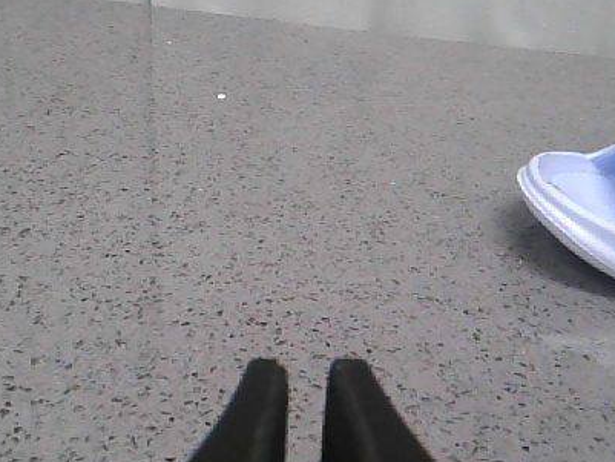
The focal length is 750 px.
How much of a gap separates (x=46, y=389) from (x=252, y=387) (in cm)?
13.7

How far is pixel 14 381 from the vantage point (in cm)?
22.0

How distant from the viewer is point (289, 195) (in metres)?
0.339

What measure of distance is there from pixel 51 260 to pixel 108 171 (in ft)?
0.250

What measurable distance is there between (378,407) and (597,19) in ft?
1.910

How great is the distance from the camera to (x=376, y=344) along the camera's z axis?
25.1 centimetres

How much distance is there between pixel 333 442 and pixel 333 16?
0.547 metres

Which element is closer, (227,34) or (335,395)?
(335,395)

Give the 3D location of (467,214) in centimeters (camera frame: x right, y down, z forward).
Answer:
(7.2, -0.8, 34.2)

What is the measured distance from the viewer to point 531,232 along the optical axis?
332 mm

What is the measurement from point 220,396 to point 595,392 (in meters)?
0.118

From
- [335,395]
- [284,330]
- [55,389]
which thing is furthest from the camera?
[284,330]

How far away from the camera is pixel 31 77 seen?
0.437 meters

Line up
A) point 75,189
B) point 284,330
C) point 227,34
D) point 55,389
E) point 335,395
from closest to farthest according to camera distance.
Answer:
1. point 335,395
2. point 55,389
3. point 284,330
4. point 75,189
5. point 227,34

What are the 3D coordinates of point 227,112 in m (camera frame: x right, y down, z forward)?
(-0.045, -0.066, 0.420)

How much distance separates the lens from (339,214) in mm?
328

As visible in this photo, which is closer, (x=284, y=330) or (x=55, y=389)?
(x=55, y=389)

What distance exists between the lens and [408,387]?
0.770ft

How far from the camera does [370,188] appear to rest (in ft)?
1.165

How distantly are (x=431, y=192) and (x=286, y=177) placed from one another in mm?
69

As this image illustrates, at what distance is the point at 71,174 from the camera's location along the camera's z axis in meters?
0.335

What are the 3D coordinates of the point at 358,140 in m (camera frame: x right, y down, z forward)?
(0.027, -0.049, 0.404)
